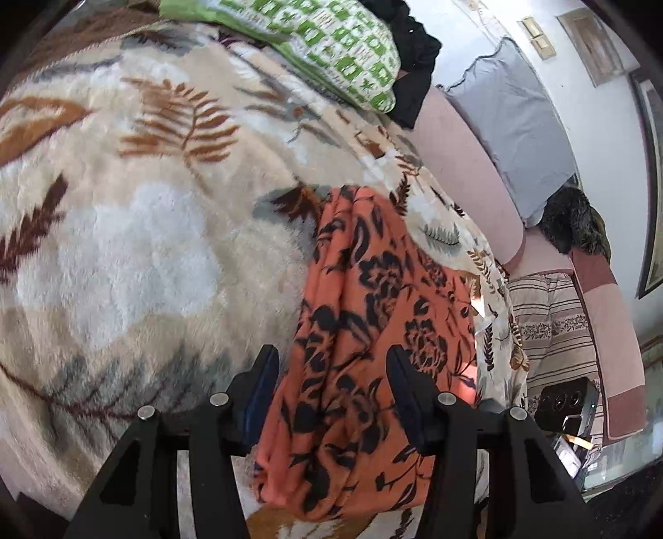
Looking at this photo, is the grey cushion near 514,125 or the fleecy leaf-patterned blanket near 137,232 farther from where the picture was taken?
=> The grey cushion.
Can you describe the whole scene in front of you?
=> A folded orange cloth with a black floral print lies on a fleecy, leaf-patterned blanket, with my two gripper fingers on either side of it. Beyond the blanket are a green-and-white patterned pillow, some dark fabric and pink upholstered furniture with a grey cushion. Framed pictures hang on the pale wall behind.
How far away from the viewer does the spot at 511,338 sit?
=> 27.2in.
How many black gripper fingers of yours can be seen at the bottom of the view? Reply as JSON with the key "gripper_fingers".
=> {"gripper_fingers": 2}
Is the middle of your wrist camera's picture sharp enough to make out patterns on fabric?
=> Yes, the middle of the picture is sharp enough to see fabric patterns clearly.
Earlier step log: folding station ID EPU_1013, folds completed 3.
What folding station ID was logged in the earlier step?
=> EPU_1013
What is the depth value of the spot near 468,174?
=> 23.2in.
